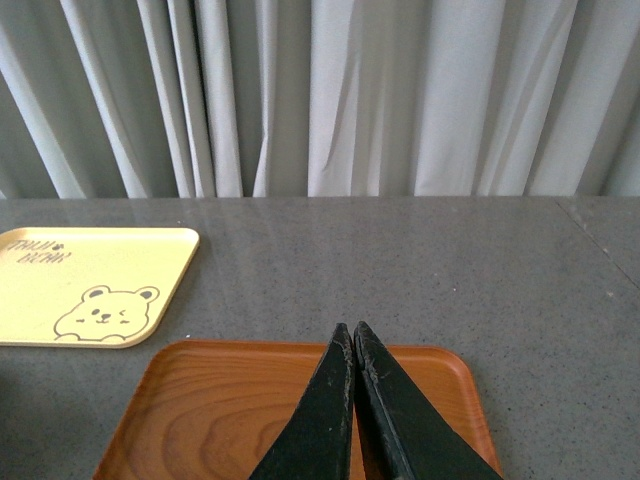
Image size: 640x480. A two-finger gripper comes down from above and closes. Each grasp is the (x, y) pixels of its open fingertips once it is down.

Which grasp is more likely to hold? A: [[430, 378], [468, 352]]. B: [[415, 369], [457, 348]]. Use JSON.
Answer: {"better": "A", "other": "slips"}

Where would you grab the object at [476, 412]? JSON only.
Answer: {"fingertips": [[444, 388], [480, 368]]}

